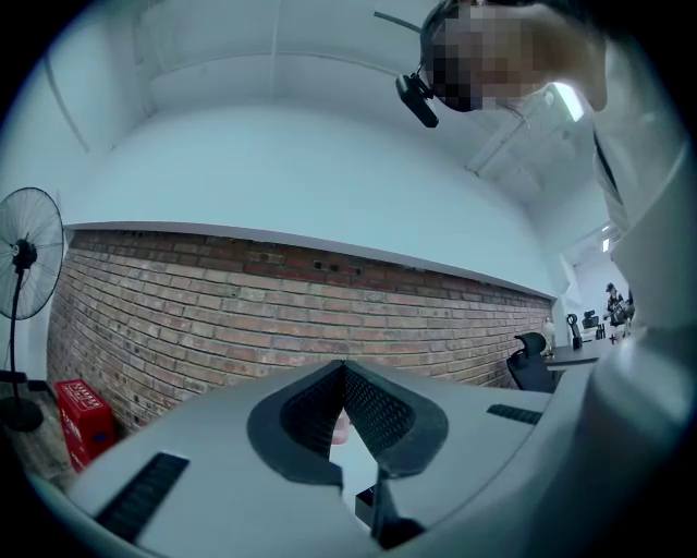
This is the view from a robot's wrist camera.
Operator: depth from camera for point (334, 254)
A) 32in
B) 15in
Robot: A)
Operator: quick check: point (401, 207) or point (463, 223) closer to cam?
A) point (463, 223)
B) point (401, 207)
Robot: B)
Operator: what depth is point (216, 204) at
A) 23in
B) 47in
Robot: A)
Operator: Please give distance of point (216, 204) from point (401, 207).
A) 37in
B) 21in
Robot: A)
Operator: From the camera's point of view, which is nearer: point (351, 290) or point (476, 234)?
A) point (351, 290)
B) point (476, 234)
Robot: A)
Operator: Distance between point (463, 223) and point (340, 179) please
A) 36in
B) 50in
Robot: A)
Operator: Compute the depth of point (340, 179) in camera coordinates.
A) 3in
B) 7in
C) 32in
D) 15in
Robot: C)
